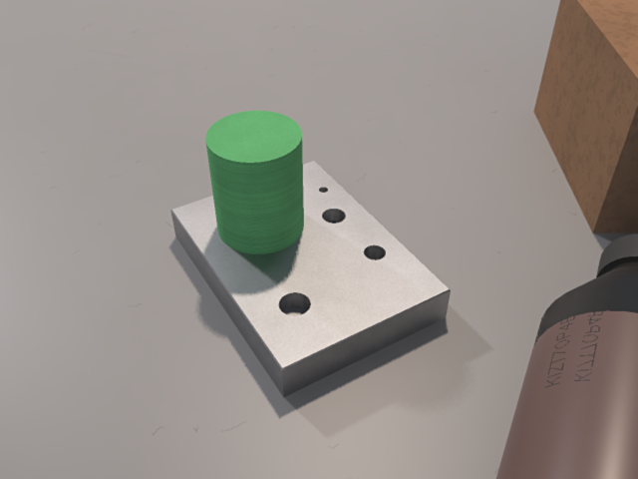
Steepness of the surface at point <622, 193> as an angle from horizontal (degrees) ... 90
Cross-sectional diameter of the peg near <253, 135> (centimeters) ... 3.7
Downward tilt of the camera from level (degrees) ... 41
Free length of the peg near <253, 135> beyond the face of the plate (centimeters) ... 4.5
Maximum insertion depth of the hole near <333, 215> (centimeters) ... 0.7
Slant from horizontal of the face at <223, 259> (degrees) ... 0
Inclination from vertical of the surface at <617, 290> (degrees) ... 68
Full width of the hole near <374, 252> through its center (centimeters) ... 0.9
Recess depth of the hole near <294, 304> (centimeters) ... 0.7
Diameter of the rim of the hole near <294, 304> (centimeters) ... 1.2
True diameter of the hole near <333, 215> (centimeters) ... 1.0
